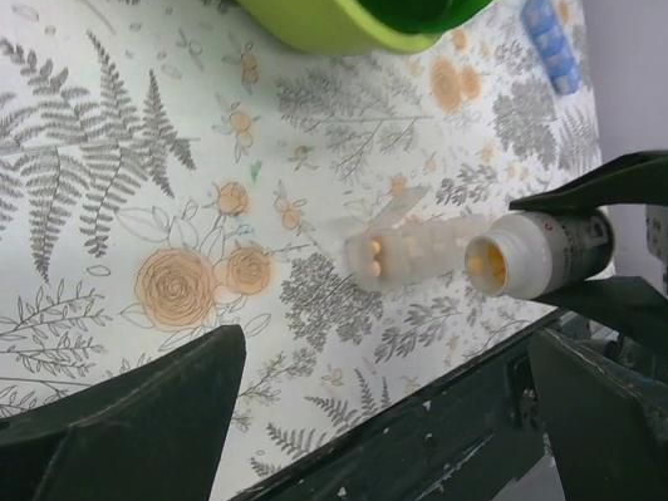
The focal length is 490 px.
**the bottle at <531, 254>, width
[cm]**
4.5cm

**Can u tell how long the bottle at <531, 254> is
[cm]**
8.8cm

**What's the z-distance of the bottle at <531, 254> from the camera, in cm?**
26.3cm

